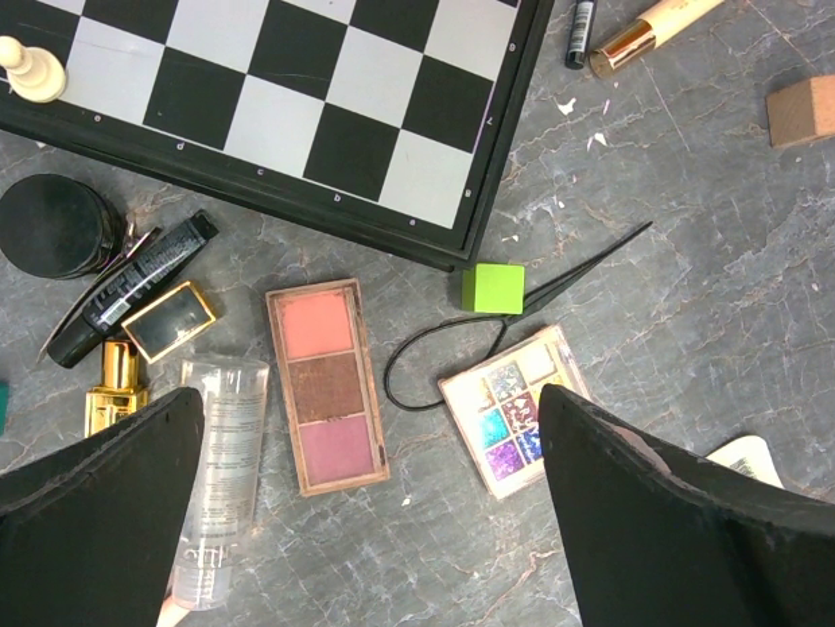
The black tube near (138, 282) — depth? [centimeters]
The camera is 26.8 cm from the black tube near (138, 282).
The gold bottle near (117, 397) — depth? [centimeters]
The camera is 27.0 cm from the gold bottle near (117, 397).
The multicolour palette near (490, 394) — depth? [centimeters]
The camera is 30.8 cm from the multicolour palette near (490, 394).
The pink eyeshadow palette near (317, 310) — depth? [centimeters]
The camera is 29.5 cm from the pink eyeshadow palette near (317, 310).
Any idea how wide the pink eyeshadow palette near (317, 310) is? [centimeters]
The pink eyeshadow palette near (317, 310): about 4.5 cm.
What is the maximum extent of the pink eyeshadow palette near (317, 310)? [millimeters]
Somewhere around 104 mm.
